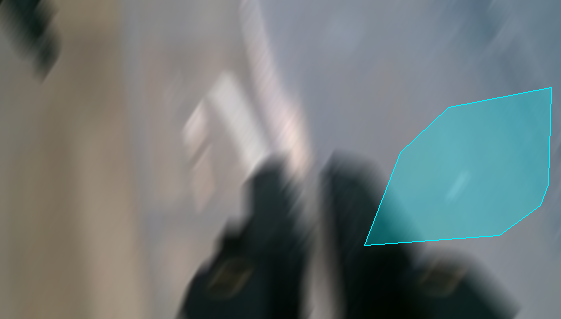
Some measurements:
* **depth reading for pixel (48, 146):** 10.8 in
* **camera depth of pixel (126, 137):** 11.7 in
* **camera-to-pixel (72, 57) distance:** 12.1 in
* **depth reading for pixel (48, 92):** 11.4 in
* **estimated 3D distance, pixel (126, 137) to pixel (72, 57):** 2.7 in
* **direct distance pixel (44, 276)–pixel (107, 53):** 6.1 in
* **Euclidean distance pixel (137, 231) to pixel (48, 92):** 4.2 in
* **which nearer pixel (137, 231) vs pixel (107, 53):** pixel (137, 231)
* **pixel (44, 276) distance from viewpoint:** 9.6 in
